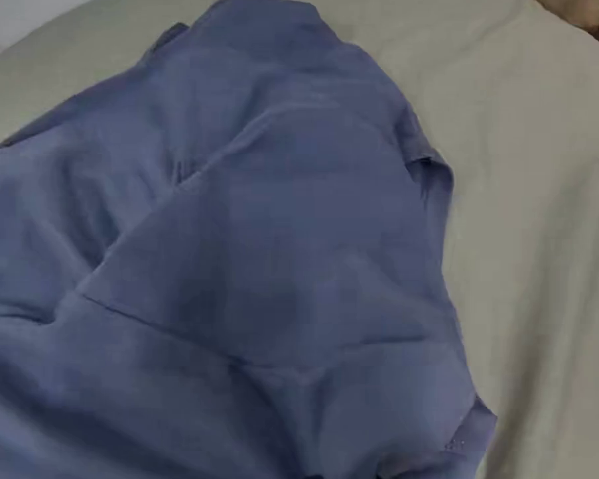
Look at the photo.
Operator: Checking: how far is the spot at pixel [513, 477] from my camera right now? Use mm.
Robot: 109 millimeters
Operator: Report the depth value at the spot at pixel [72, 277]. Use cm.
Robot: 19.1 centimeters
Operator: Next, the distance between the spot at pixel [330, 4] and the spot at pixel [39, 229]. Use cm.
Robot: 37.2 centimeters
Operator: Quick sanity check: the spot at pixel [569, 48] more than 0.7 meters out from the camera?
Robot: no
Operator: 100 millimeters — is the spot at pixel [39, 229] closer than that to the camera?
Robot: no
